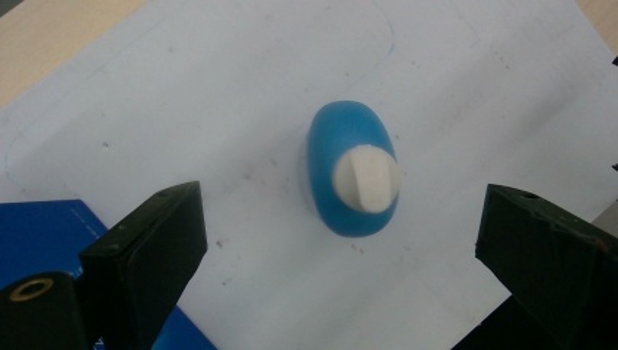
What would the blue bottle @ 354,172 measure tip to tip? It measures roughly 7.9 cm.
Along the viewing direction, how far away is the blue bottle @ 354,172? Its depth is about 15.0 cm.
